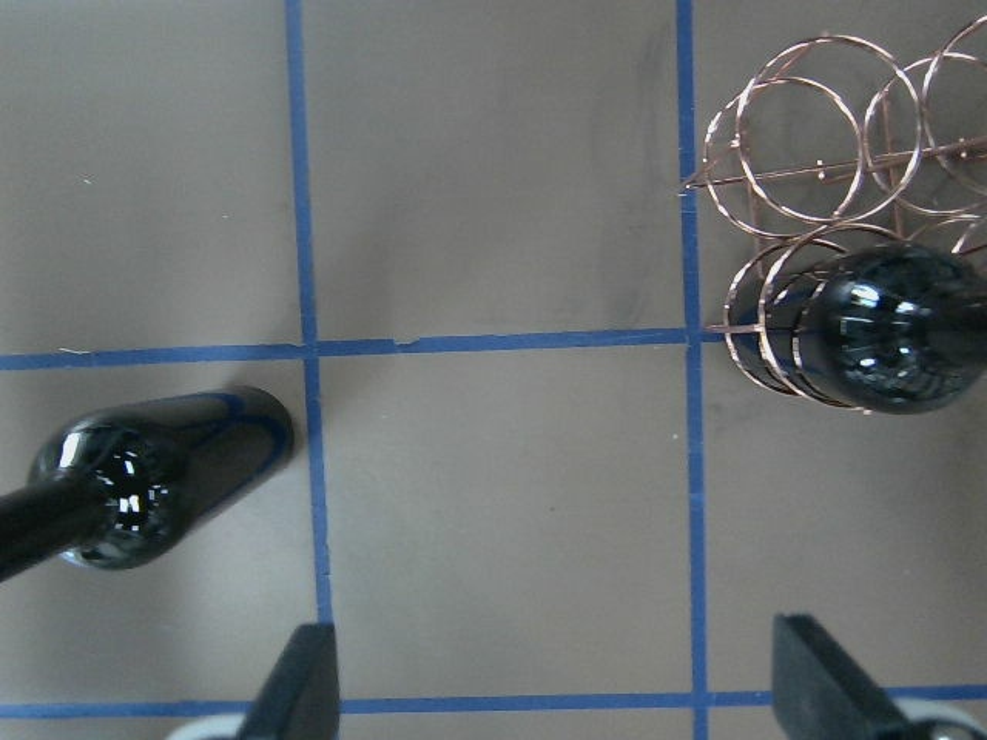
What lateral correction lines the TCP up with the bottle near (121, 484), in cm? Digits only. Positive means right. -16.9
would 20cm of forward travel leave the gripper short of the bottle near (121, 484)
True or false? False.
